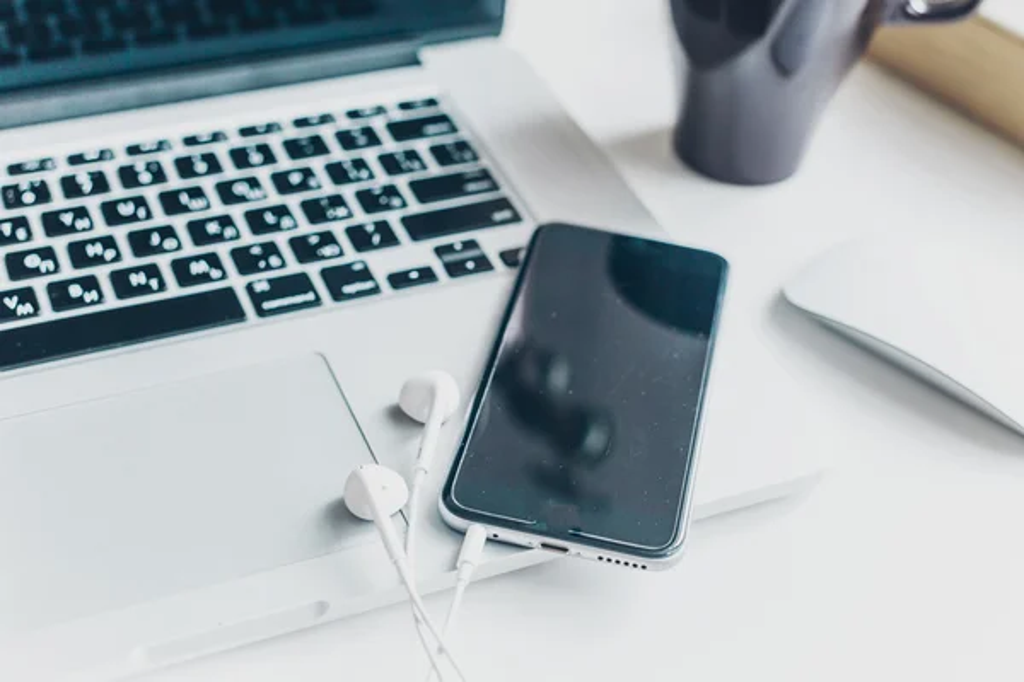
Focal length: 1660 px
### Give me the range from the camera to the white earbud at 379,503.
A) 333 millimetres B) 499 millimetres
B)

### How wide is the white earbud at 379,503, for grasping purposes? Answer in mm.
18 millimetres

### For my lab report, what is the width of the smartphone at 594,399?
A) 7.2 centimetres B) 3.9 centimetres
A)

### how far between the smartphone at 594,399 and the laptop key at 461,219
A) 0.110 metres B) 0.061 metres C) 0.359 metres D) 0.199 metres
A)

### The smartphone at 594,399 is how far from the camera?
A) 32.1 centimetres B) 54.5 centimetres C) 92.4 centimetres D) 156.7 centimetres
B)

